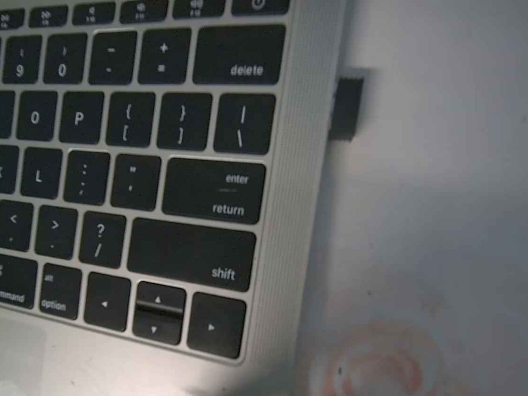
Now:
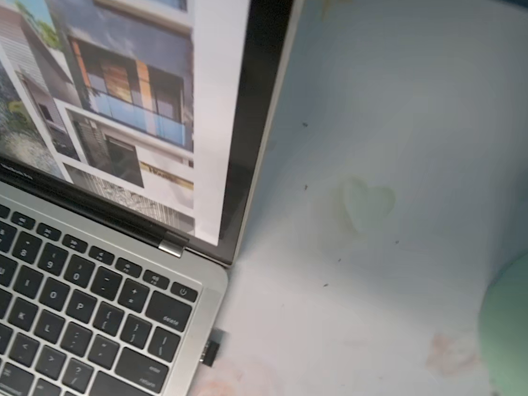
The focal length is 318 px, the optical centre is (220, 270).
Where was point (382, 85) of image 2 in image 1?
out of view
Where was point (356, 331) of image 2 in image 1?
out of view
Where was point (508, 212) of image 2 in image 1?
out of view
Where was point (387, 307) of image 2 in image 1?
out of view
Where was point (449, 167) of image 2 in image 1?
out of view
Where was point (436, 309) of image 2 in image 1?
out of view
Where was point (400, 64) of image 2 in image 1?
out of view
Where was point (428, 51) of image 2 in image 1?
out of view
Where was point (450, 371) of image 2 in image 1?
out of view
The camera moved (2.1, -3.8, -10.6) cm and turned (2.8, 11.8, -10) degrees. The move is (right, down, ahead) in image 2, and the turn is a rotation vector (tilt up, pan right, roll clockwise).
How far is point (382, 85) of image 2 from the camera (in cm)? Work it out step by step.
Same point in image 1: out of view, so can't triangulate
Estimated depth ≈ 21.3 cm
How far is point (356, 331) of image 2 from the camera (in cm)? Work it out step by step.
Same point in image 1: out of view, so can't triangulate
Estimated depth ≈ 20.0 cm
